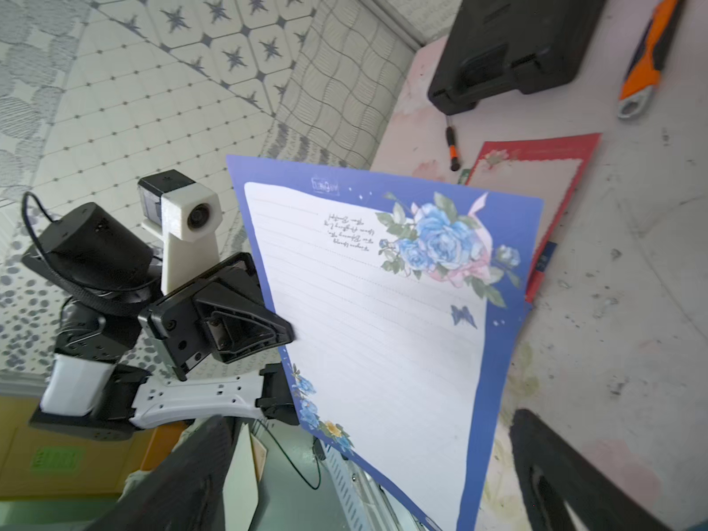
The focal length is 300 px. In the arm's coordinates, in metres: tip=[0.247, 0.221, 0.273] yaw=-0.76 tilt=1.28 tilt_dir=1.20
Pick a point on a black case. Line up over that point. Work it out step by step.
Black case: pixel (514, 51)
Going straight down, the gripper lands at: (637, 468)
Gap right in the picture ≈ 0.072 m, after correcting for the viewing angle (in raw pixels, the point is left of the landing spot)
Gap up in the picture ≈ 0.405 m
Picture right, in the arm's axes = (cos(yaw), sin(yaw)) = (cos(-0.76), sin(-0.76)) = (0.725, -0.689)
Picture up, in the arm's axes = (-sin(yaw), cos(yaw)) = (0.689, 0.725)
Move = gap right × picture right + gap up × picture up = 0.072 × (0.725, -0.689) + 0.405 × (0.689, 0.725) = (0.331, 0.244) m
Target = tip + move = (0.247, 0.221) + (0.331, 0.244) = (0.578, 0.465) m
Length of the move = √(0.331² + 0.244²) = 0.411 m
Lined up to begin with (within 0.02 m)? 0.411 ≥ 0.02, so no
